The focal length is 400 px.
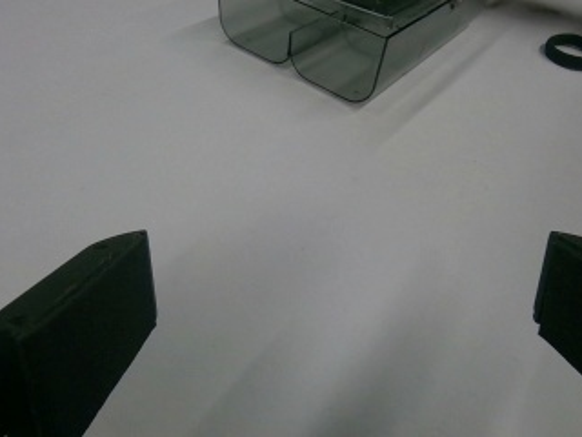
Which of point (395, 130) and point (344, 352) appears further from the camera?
point (395, 130)

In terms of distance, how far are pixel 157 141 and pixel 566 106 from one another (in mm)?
267

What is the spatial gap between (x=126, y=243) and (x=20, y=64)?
0.221 m

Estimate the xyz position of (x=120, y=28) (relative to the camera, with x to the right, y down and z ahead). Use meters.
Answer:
(-0.118, -0.132, 0.278)

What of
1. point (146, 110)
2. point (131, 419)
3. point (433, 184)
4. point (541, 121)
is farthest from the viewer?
point (541, 121)

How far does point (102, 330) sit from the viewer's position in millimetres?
75

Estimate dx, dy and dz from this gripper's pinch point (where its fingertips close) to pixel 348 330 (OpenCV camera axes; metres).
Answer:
(0.007, 0.035, 0.035)

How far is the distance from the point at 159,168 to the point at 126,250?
0.393 ft

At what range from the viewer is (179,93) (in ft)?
0.769

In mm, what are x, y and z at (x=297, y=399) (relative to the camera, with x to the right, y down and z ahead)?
(2, 60, 131)

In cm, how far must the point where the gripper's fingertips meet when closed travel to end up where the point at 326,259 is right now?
5.5

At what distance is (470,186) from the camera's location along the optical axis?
7.99 inches

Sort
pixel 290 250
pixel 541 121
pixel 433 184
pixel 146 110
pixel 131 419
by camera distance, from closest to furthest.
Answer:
1. pixel 131 419
2. pixel 290 250
3. pixel 433 184
4. pixel 146 110
5. pixel 541 121

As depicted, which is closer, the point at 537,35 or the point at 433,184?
the point at 433,184

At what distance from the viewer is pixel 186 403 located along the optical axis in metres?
0.128

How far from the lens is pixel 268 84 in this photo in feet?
0.814

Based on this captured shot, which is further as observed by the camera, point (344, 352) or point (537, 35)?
point (537, 35)

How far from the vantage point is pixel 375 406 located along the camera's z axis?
13.0 cm

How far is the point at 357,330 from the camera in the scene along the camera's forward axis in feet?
0.484

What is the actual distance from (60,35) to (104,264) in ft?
0.841

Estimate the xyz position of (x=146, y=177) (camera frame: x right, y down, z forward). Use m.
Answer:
(-0.068, -0.019, 0.189)

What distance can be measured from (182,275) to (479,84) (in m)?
0.239

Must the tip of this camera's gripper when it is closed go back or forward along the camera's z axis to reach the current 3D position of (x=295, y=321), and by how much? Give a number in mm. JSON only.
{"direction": "forward", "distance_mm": 35}

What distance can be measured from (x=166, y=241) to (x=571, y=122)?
10.27 inches

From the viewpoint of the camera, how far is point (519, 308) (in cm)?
15.8

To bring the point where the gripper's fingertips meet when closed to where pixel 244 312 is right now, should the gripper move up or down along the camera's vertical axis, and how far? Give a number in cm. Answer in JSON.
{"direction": "down", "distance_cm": 2.8}

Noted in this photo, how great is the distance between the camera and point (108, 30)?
0.276 m
